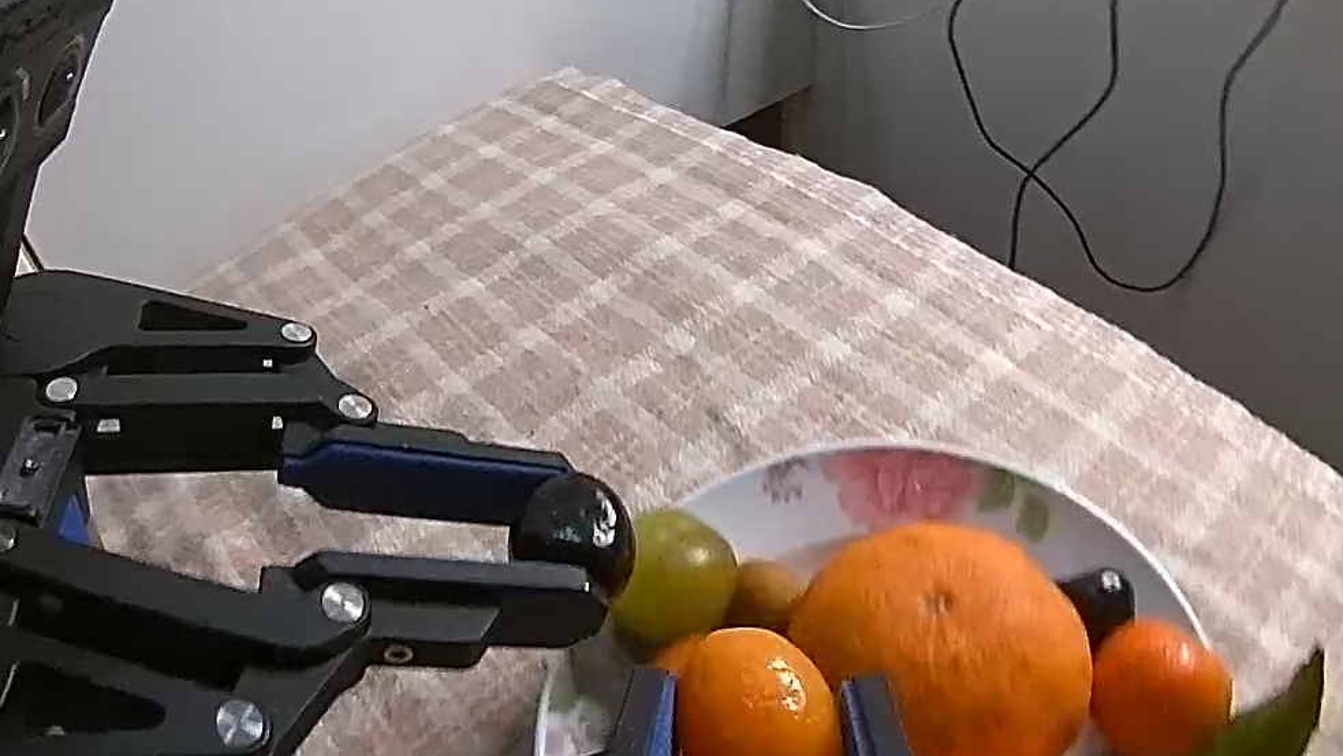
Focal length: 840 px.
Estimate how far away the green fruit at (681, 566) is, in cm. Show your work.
True size ≈ 3.3 cm
Opposite edges: (659, 646), (696, 517)
Size in the image = sqrt((696 - 659)^2 + (646 - 517)^2) = 134 px
Distance from the camera = focal length * true size / size in the image = 840 * 3.3 / 134 = 20.7 cm
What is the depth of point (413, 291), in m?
0.351
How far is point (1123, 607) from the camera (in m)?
0.201
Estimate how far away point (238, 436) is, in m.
0.145
